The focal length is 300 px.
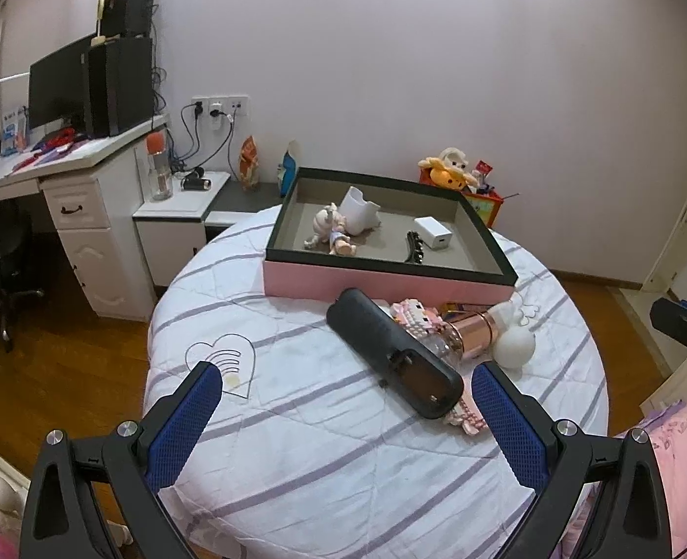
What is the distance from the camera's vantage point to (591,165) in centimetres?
121.9

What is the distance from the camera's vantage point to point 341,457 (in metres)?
0.200

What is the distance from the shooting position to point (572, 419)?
0.745 ft

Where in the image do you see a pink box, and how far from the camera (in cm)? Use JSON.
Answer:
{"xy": [386, 284], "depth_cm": 31.1}

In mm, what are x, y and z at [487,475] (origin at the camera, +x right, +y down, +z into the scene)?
(118, 161, 190)

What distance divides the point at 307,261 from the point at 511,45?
4.572 ft

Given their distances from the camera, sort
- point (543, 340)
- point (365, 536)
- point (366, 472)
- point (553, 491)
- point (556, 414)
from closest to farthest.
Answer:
1. point (553, 491)
2. point (365, 536)
3. point (366, 472)
4. point (556, 414)
5. point (543, 340)

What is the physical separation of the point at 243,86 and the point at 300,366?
1.197 metres

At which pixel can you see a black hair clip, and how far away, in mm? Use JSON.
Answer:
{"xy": [414, 247], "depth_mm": 400}

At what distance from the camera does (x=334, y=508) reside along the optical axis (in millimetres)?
168

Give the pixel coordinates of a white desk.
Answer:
(80,198)

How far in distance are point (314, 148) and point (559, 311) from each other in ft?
3.721

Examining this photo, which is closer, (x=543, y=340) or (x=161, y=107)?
(x=543, y=340)

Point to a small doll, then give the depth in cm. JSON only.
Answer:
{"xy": [336, 233], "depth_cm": 36.4}

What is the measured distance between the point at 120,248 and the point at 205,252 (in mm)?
798

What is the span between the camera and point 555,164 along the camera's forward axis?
1240 millimetres

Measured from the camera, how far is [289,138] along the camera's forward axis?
46.03 inches

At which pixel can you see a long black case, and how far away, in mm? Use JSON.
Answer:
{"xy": [390, 350], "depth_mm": 248}

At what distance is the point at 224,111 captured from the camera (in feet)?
3.456

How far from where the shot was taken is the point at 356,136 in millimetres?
1181

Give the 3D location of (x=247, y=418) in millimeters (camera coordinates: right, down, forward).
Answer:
(-75, 110, 212)

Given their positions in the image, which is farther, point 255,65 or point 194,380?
point 255,65
